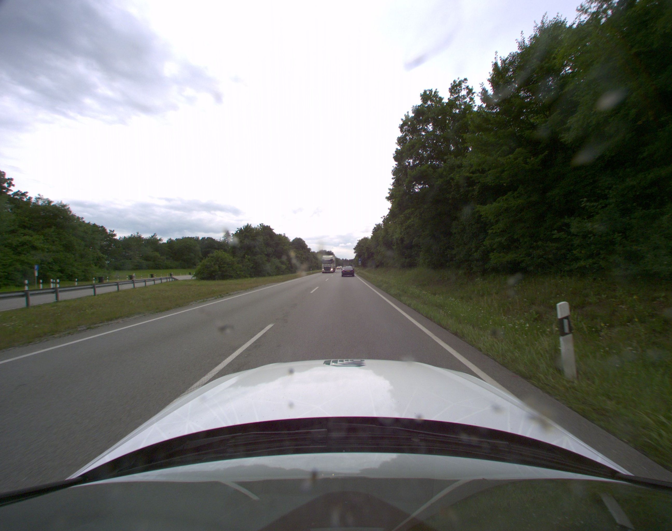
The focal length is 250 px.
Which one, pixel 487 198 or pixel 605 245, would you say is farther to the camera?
pixel 487 198

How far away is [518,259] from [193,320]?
1164 cm

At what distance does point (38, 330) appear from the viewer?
6.44m

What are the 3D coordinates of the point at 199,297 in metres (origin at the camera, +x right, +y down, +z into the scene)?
(-7.63, 1.78, 13.60)

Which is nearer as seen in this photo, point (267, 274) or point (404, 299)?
point (404, 299)

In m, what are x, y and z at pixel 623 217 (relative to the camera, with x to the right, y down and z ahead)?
(7.34, -1.19, 6.52)

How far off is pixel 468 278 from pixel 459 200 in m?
4.60

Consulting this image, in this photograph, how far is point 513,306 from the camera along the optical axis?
313 inches

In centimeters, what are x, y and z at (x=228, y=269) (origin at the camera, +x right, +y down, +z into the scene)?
(-1836, 88, 4124)

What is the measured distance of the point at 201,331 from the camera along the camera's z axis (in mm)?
6074

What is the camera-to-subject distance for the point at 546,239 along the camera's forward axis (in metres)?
8.98

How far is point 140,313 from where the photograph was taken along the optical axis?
8914mm

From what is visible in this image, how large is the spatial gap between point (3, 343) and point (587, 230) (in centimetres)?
1402

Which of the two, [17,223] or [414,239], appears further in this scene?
[17,223]

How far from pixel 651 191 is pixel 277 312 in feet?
36.8

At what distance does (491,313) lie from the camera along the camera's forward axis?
22.0 feet

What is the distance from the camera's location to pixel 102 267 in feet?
201

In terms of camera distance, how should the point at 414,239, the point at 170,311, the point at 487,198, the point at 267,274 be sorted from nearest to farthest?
the point at 170,311 < the point at 487,198 < the point at 414,239 < the point at 267,274

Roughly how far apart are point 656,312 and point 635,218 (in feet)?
7.93

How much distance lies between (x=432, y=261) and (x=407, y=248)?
9729 mm

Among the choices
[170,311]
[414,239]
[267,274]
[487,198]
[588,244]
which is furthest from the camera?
[267,274]

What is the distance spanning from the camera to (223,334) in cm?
575

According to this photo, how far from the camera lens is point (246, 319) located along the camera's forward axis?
7.39 m
